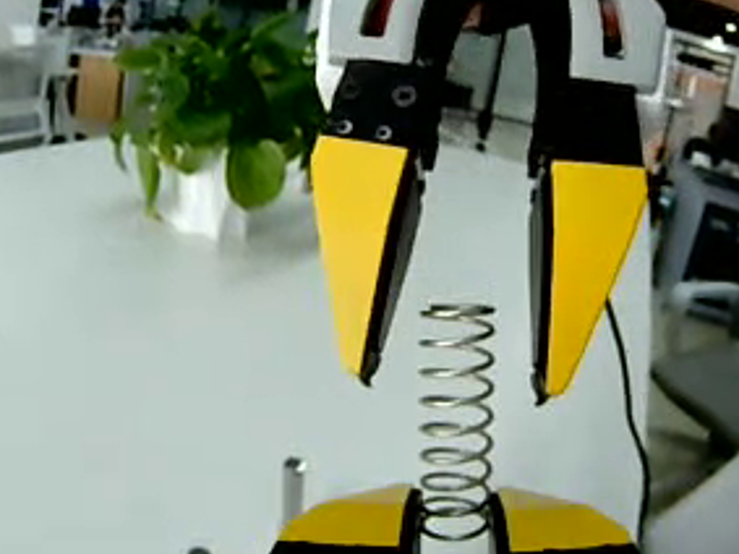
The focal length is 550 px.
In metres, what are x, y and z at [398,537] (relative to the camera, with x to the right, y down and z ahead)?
(0.004, 0.045, 0.089)

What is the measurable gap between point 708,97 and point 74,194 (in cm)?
626.8

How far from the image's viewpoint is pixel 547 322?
107 mm

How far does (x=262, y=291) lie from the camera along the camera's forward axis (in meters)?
0.60

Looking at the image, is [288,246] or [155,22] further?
[155,22]

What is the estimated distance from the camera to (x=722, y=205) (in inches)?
100.07

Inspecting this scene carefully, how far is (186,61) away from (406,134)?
59.0 cm

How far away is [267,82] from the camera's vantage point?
58.9 centimetres

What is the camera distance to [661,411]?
5.297 ft

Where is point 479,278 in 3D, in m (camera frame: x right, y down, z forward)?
(0.149, 0.002, 0.746)

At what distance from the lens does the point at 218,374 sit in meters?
0.45

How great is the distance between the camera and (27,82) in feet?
8.04

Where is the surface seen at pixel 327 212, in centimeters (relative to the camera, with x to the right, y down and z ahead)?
(-0.9, -1.4, 12.0)

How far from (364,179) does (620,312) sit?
0.68m

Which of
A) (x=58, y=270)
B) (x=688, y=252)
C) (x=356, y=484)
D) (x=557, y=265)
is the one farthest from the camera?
(x=688, y=252)

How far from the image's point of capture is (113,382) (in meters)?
0.40

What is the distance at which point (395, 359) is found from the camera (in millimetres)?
515

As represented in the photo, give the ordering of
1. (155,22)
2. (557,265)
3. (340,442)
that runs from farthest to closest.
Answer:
(155,22) → (340,442) → (557,265)

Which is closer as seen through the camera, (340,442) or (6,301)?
(340,442)

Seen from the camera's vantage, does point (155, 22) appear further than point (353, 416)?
Yes

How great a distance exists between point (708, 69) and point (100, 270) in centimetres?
647.4

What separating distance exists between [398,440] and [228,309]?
23.6 centimetres

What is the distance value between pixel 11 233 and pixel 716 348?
5.601 ft
